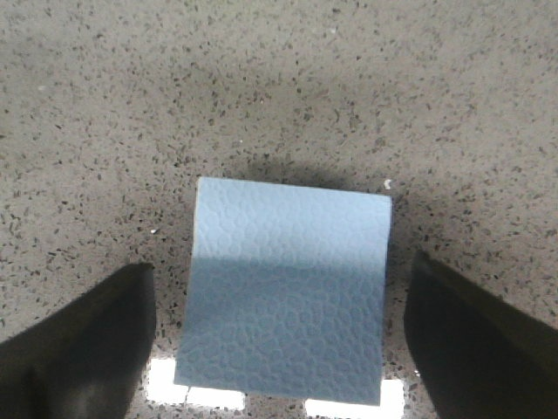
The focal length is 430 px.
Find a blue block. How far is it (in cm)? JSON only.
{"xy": [283, 322], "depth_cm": 12.4}
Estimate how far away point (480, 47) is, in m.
0.21
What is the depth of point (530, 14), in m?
0.21
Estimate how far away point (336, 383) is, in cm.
12.1
